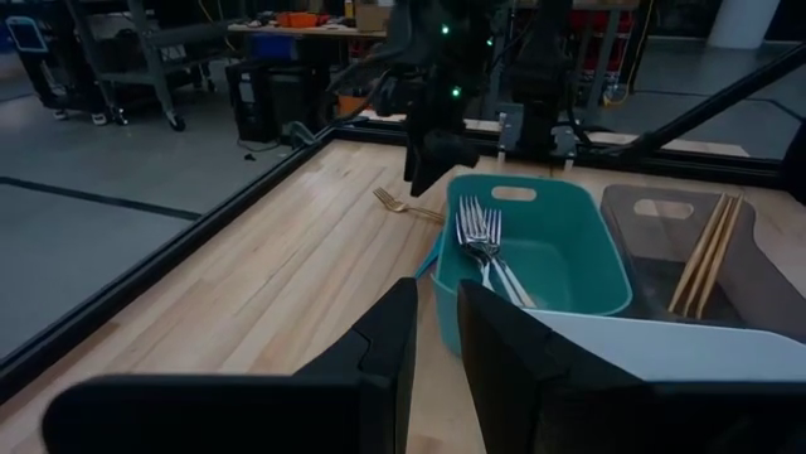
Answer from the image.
gap fingertips the teal tray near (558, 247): 15.0 in
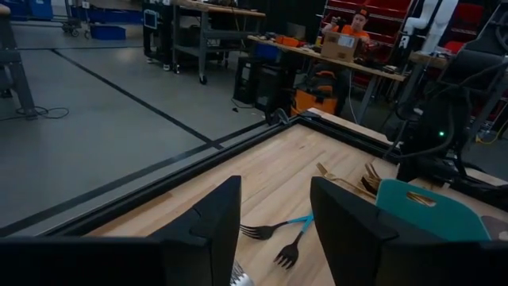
gap fingertips the fork near (286, 258): 11.8 in
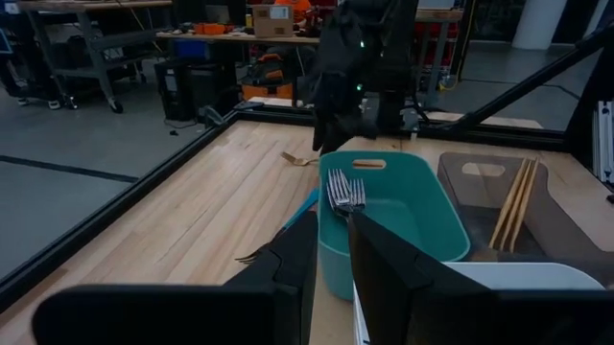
gap fingertips the teal tray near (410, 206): 14.7 in
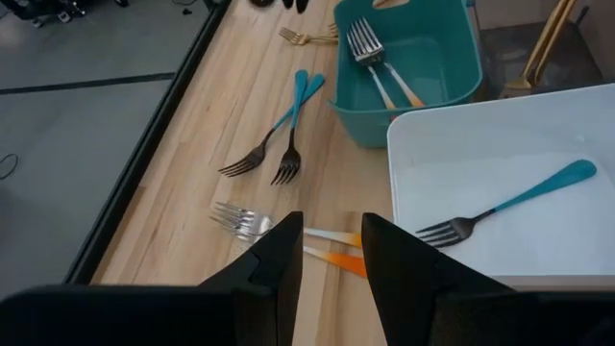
gap fingertips the teal tray near (421, 28): 15.8 in
